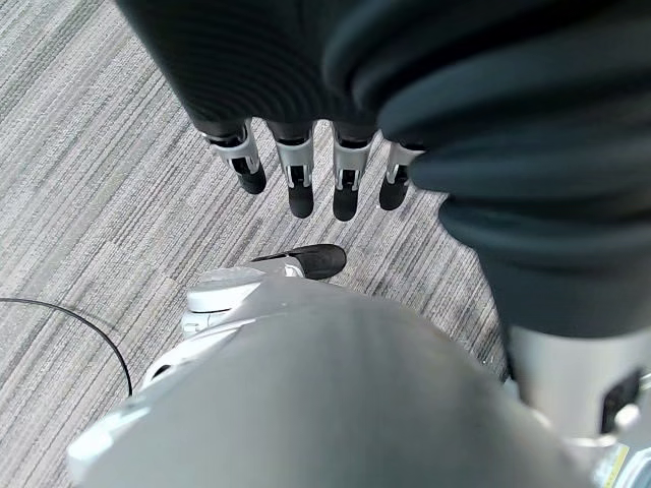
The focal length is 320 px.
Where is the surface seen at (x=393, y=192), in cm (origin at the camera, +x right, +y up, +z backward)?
(3.2, 3.7, -16.7)

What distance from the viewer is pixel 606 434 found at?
6.8 centimetres

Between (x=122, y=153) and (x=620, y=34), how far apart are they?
1.998 ft

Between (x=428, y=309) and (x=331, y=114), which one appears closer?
(x=331, y=114)

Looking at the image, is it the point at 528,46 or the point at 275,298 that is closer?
the point at 528,46

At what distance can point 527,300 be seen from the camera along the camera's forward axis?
6.1 centimetres

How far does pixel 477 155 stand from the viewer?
52 mm

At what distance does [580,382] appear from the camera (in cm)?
6.4

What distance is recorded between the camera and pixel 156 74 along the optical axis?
1.684 ft

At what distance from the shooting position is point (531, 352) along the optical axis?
68 millimetres

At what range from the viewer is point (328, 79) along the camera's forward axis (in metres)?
0.063

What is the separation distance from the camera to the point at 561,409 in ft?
0.230

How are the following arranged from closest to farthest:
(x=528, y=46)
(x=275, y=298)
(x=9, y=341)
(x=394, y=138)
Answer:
(x=528, y=46) → (x=394, y=138) → (x=275, y=298) → (x=9, y=341)

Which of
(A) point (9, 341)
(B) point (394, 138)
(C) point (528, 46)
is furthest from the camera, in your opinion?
(A) point (9, 341)

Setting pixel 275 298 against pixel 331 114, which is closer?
pixel 331 114

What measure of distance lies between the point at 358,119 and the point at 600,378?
0.250 ft

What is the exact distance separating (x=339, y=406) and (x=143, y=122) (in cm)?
57.7

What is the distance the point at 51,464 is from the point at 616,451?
0.749 m

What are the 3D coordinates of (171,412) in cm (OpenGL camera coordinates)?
(-5.1, -4.8, -10.1)

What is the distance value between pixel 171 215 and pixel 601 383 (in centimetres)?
54.5

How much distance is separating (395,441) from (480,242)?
5.1cm

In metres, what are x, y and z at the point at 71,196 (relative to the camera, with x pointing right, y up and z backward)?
(-0.405, 0.102, -0.493)

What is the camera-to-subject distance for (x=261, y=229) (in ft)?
1.673
